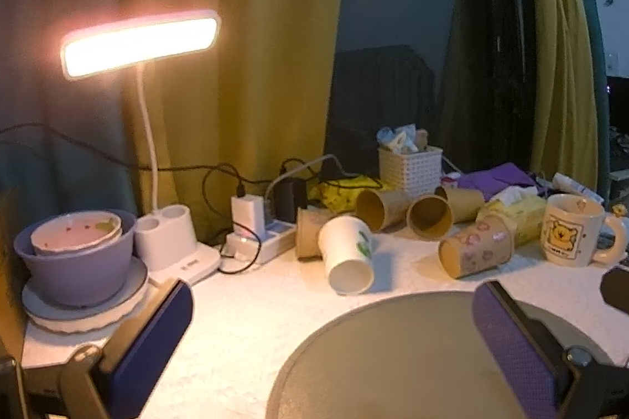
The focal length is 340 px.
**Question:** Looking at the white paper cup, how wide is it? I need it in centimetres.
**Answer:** 5.8 cm

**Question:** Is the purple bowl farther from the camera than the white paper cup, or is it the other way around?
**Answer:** The white paper cup

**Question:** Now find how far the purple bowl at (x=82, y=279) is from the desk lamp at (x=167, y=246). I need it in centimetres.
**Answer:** 14.3 cm

